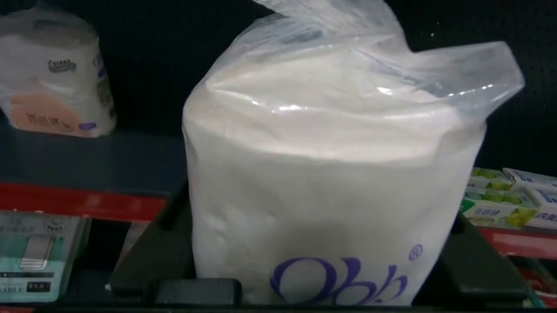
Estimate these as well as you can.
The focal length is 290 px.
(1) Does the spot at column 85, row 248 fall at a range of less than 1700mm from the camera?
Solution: Yes.
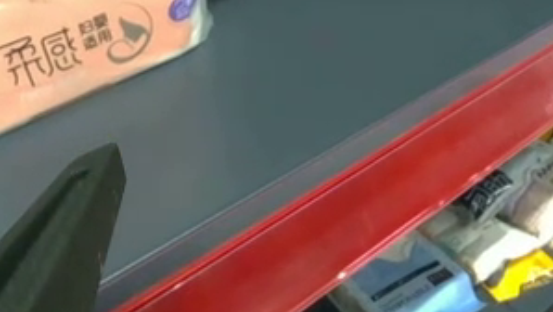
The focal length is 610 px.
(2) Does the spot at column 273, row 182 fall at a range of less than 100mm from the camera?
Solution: No.
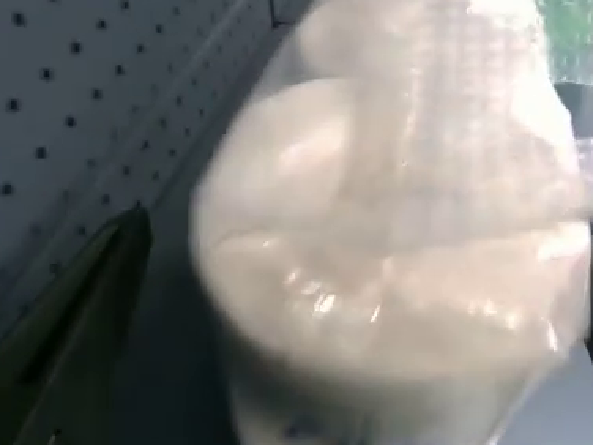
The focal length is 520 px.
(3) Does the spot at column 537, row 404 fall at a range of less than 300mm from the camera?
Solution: Yes.
